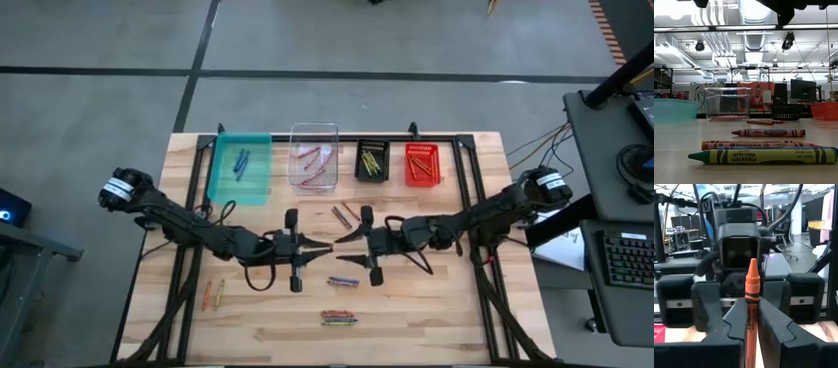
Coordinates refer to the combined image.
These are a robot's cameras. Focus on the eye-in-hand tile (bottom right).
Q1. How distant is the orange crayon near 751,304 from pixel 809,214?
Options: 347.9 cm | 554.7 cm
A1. 554.7 cm

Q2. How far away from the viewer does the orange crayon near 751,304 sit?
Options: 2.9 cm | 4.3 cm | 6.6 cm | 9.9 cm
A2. 9.9 cm

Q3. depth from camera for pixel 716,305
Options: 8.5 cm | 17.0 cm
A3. 17.0 cm

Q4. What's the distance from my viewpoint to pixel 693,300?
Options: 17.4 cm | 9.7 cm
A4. 17.4 cm

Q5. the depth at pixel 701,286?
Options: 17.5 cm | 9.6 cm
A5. 17.5 cm

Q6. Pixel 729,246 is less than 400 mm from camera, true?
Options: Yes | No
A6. Yes

